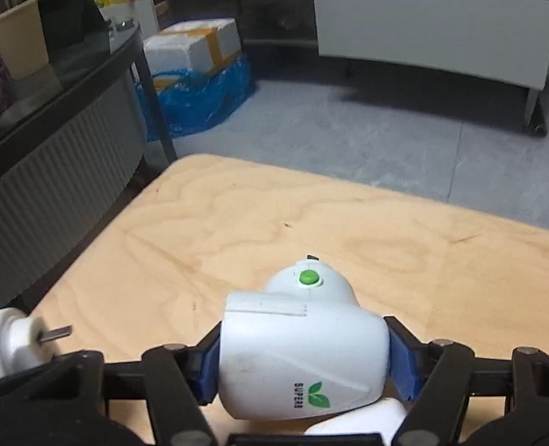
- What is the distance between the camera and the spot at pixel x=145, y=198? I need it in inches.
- 11.4 inches
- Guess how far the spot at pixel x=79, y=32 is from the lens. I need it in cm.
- 52.9 centimeters
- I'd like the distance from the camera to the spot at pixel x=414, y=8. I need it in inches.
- 30.8 inches
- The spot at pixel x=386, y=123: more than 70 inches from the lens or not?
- nope
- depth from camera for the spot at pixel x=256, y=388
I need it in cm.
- 10.8 centimeters
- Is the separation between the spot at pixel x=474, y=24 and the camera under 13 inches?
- nope
